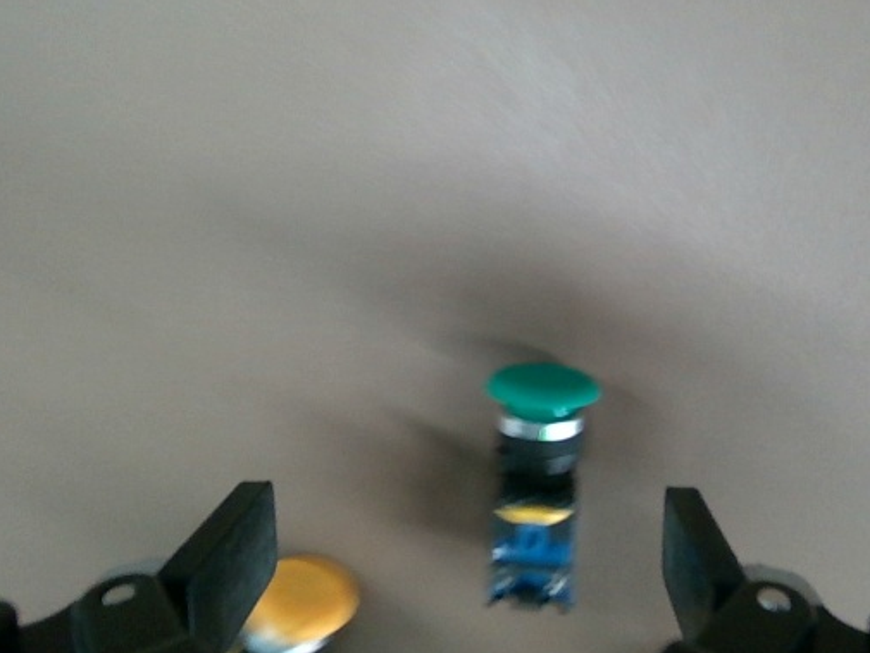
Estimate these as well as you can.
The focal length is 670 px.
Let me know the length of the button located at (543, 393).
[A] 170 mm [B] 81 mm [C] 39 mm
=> C
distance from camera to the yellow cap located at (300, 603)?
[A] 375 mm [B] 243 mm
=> B
